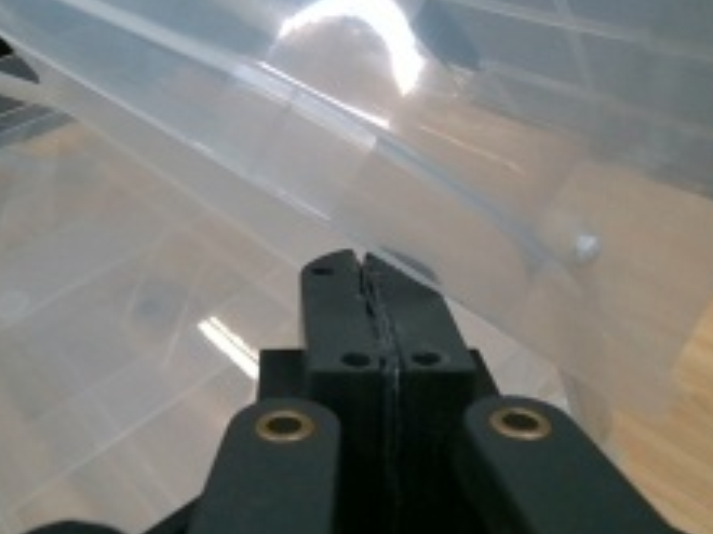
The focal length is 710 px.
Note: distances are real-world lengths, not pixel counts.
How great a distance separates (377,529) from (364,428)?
0.01m

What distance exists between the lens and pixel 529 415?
7.4 cm

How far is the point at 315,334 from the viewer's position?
8.5 cm

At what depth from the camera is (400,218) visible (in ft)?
0.30

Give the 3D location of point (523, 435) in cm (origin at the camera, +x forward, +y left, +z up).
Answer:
(7.0, -1.6, -1.6)

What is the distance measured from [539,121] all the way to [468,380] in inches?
1.71

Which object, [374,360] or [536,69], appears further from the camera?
[536,69]

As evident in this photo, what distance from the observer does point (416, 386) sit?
0.08m

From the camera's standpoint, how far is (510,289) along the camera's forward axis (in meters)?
0.10

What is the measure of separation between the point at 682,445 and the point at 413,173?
31.1 centimetres

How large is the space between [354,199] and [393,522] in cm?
4.0

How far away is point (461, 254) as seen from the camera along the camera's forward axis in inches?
3.68

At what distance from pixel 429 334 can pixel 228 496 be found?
0.116 feet

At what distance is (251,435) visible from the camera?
0.07 m

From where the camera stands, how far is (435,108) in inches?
3.84

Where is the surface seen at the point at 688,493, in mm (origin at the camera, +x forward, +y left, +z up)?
(327, -148, -101)

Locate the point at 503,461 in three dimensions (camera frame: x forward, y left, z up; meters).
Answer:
(0.065, -0.013, -0.018)

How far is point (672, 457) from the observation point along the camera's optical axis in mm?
342

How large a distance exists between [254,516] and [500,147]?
0.06m
